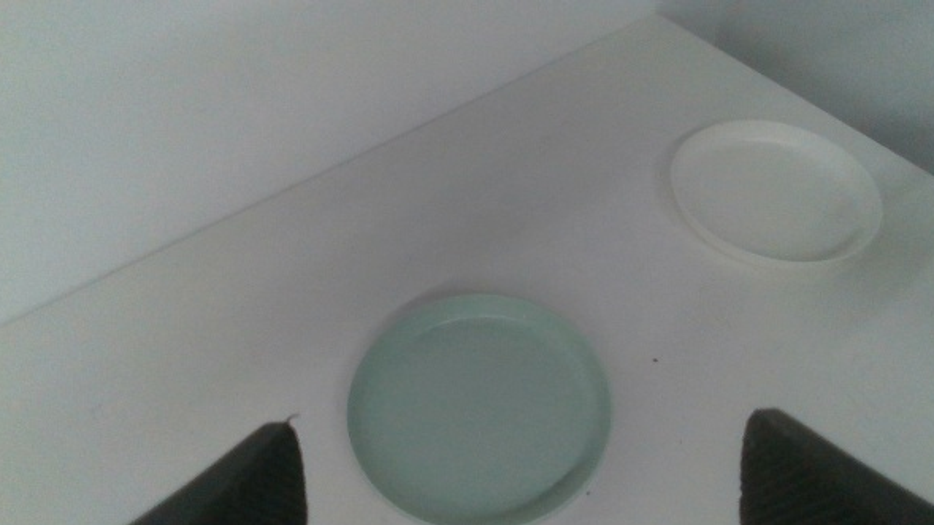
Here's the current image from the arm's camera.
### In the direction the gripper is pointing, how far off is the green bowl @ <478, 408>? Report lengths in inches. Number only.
14.5

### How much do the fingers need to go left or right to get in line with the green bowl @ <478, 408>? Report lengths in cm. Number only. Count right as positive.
-1.8

